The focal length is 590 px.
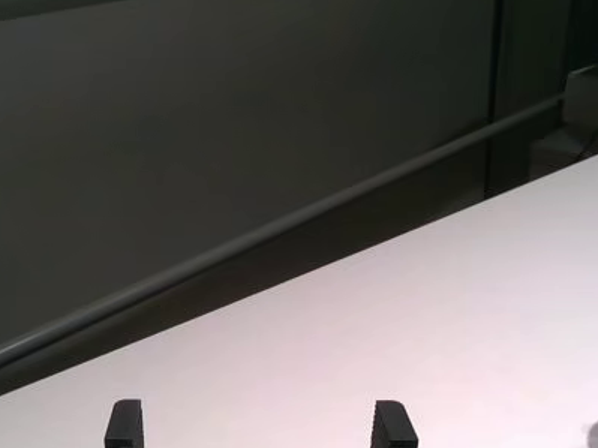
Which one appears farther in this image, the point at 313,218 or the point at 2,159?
the point at 313,218

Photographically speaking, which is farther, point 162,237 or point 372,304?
point 162,237

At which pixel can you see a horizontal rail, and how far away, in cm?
(248, 237), 80.9 cm

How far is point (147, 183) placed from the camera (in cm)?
88.6

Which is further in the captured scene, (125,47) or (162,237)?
(162,237)

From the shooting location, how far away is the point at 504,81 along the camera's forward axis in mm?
1513

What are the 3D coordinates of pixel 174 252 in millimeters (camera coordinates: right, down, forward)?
(-207, 47, 960)

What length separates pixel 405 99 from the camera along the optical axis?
1.273 metres

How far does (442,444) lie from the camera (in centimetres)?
30.2

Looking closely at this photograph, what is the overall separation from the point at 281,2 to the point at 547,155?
59.3 cm

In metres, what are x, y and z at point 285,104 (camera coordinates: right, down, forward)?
(-0.026, -0.208, 1.041)

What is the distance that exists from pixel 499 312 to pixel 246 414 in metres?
0.188

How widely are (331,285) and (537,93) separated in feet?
4.514

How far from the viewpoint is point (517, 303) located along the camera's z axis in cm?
41.5

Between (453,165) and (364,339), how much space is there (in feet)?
3.859

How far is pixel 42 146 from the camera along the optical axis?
29.70 inches

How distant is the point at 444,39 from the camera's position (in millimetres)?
1306

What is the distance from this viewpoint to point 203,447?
0.996 ft
